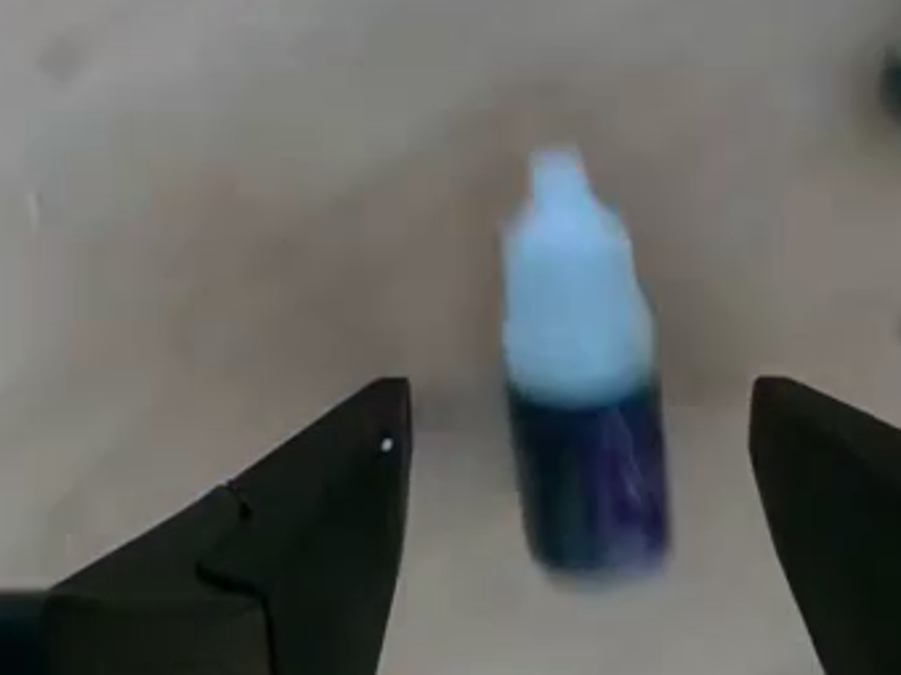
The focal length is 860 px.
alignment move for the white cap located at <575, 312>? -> left by 0.001 m, up by 0.015 m
